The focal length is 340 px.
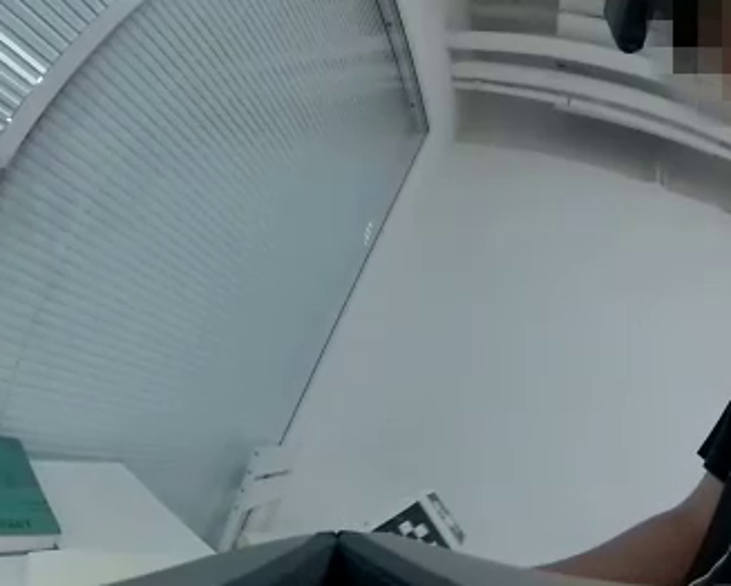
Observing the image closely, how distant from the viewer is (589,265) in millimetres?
1336

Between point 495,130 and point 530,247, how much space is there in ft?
2.467

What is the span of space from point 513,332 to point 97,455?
55.26 inches

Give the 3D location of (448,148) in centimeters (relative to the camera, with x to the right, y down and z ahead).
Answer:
(43.5, -77.3, 178.1)

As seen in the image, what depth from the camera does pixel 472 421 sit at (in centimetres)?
119.5

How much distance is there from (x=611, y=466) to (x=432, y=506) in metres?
1.232

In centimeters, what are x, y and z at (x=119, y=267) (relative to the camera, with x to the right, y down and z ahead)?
(-45.4, -6.7, 55.3)

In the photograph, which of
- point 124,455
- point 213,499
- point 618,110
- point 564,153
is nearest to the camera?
point 124,455

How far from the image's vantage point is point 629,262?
1.292 meters

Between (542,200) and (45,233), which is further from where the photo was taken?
(542,200)

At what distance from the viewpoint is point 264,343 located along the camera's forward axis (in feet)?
3.353

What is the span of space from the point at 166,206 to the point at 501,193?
4.733 feet

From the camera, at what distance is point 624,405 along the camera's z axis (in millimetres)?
1070

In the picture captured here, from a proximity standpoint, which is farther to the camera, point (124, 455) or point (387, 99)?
point (387, 99)

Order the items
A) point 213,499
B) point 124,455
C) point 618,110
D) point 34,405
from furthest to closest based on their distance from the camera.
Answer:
point 618,110
point 213,499
point 124,455
point 34,405

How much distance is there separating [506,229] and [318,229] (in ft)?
2.825

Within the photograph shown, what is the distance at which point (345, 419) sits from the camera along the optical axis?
1.313 meters

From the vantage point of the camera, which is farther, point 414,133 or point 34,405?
point 414,133

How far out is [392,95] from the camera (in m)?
1.363

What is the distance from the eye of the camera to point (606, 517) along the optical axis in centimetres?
92.0

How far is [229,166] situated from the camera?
2.434 feet

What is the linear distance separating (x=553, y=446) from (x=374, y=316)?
891 millimetres

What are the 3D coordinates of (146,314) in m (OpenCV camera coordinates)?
(-0.451, 0.027, 0.624)
